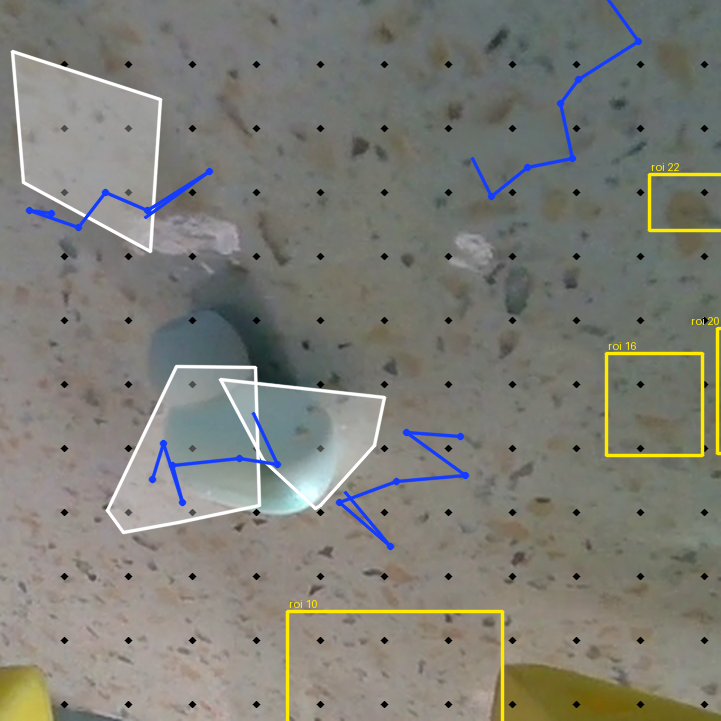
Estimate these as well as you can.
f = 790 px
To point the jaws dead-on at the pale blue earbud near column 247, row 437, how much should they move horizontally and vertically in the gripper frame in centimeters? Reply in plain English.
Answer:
In the wrist camera view, aligning the jaws with the pale blue earbud near column 247, row 437 takes a move of 0.3 cm left and 3.0 cm up.
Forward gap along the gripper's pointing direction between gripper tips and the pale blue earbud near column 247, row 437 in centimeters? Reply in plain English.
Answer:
The gripper's remaining advance to be level with the pale blue earbud near column 247, row 437 is 1.1 cm.
